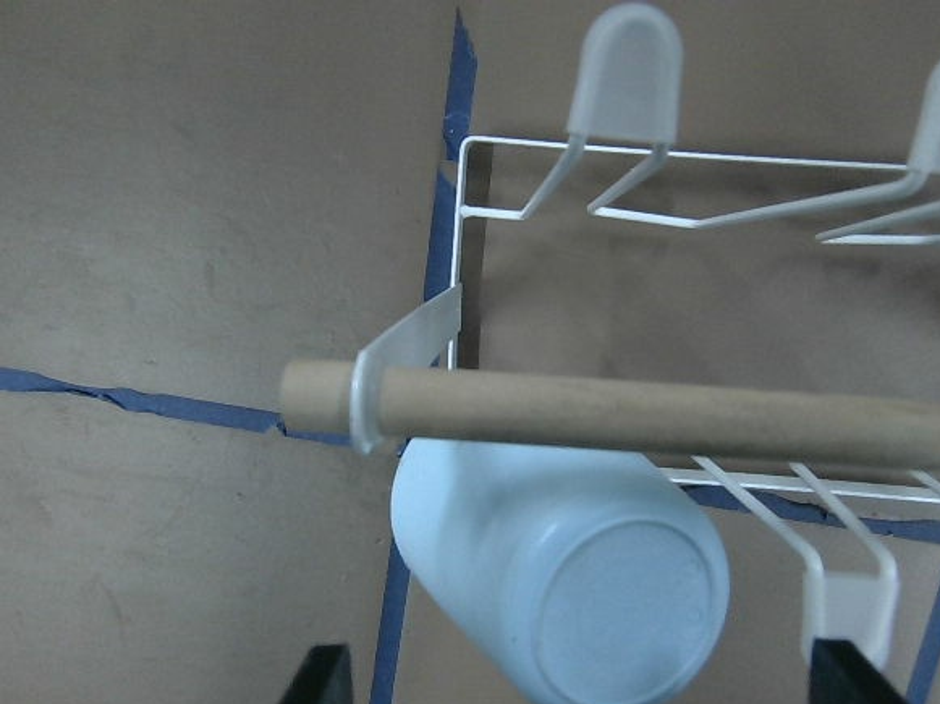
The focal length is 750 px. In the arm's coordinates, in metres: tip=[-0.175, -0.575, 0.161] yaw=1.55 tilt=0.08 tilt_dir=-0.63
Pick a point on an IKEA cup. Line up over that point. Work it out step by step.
IKEA cup: at (567, 599)
Spot straight below the gripper: (577, 664)
Error right in the picture: about -0.002 m
Error up in the picture: about 0.016 m
Picture right, in the arm's axes = (cos(yaw), sin(yaw)) = (cos(1.55), sin(1.55)) = (0.021, 1.000)
Picture up, in the arm's axes = (-sin(yaw), cos(yaw)) = (-1.000, 0.021)
Move = error right * picture right + error up * picture up = -0.002 * (0.021, 1.000) + 0.016 * (-1.000, 0.021) = (-0.016, -0.002) m
New position = tip + move = (-0.175, -0.575) + (-0.016, -0.002) = (-0.191, -0.577) m
Distance to move = sqrt((-0.016)^2 + (-0.002)^2) = 0.016 m
Lined up before moving (within 0.02 m)? 0.016 < 0.02, so yes
